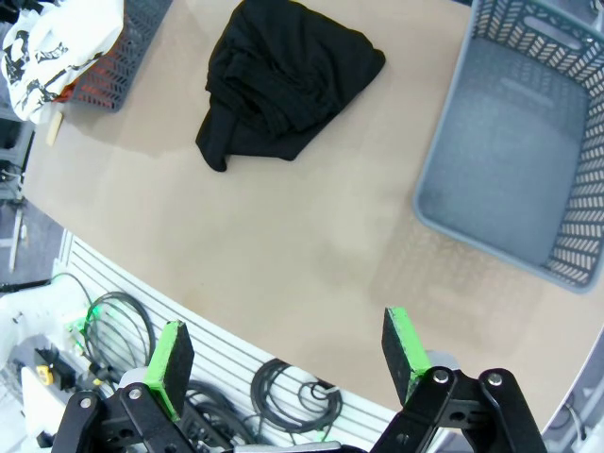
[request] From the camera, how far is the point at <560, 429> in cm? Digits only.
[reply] 109.3
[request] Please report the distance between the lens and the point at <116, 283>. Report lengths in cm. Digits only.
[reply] 73.9
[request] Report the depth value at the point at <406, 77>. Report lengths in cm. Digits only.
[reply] 42.4
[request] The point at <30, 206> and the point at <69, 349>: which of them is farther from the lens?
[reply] point at <30, 206>
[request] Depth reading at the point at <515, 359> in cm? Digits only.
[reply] 39.7
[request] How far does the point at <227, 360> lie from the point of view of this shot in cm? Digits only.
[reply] 67.1
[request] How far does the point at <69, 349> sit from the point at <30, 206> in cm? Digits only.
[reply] 178.8
